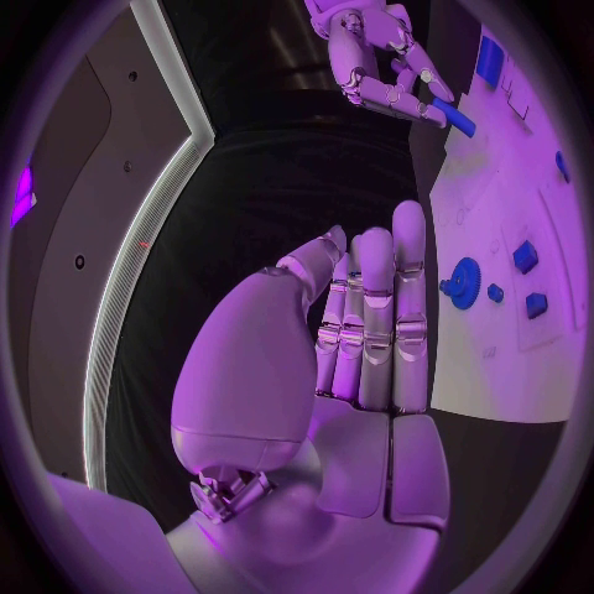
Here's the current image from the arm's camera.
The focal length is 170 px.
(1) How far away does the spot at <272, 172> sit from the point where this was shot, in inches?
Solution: It's about 36.7 in away.
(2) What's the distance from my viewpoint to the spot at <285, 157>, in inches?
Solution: The camera is 37.5 in from the spot at <285, 157>.
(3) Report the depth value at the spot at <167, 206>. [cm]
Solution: That's 111.1 cm.
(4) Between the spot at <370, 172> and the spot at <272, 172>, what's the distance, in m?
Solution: Close to 0.584 m.
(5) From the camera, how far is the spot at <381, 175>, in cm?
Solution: About 76.0 cm.
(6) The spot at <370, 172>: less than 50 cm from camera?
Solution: nope
